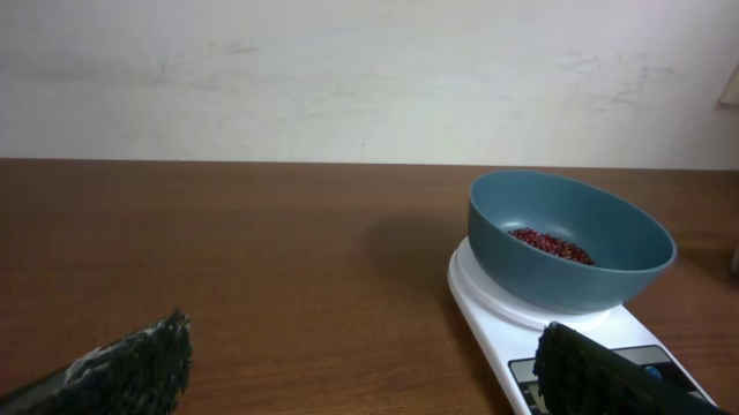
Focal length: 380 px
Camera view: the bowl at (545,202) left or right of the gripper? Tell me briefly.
In this image, the bowl at (545,202) sits on the gripper's right.
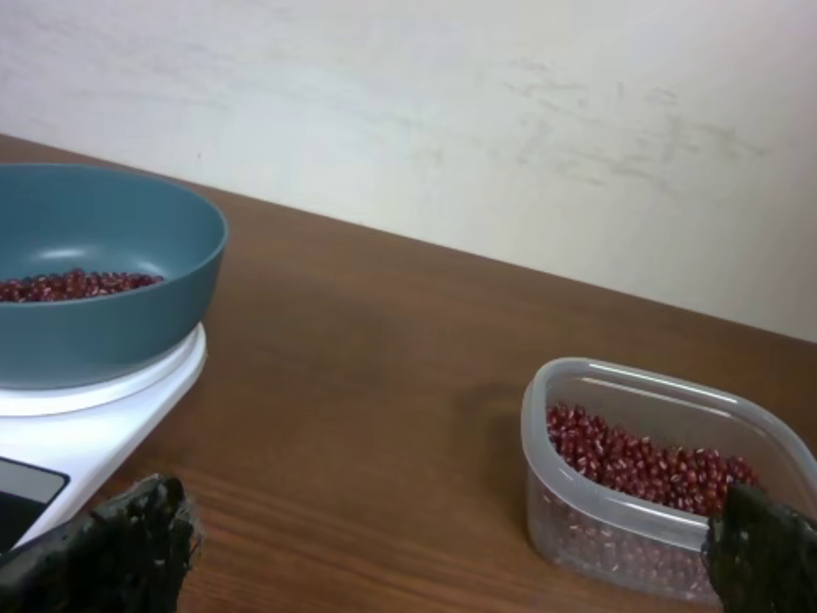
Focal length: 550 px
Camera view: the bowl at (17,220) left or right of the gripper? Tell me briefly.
In this image, the bowl at (17,220) sits on the gripper's left.
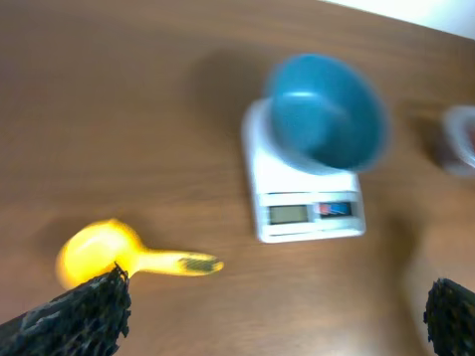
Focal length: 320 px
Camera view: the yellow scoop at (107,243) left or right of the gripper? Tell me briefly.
In this image, the yellow scoop at (107,243) sits on the gripper's left.
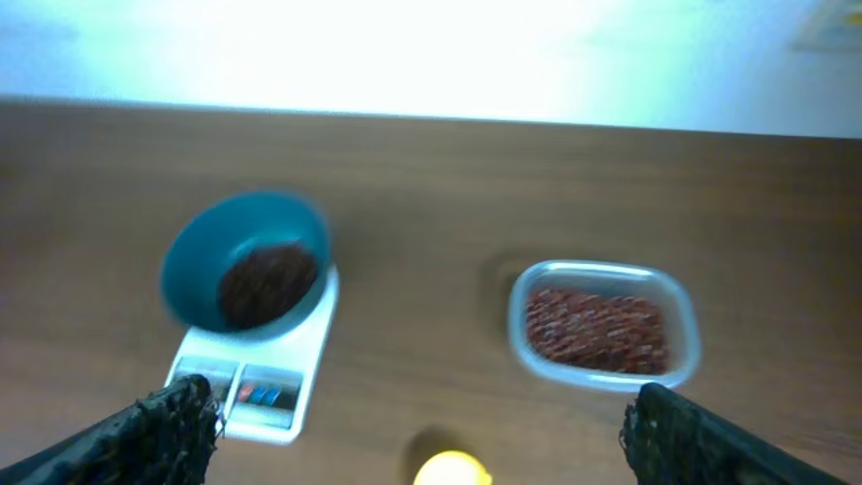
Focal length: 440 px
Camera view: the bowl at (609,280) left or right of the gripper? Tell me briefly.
In this image, the bowl at (609,280) sits on the gripper's right.
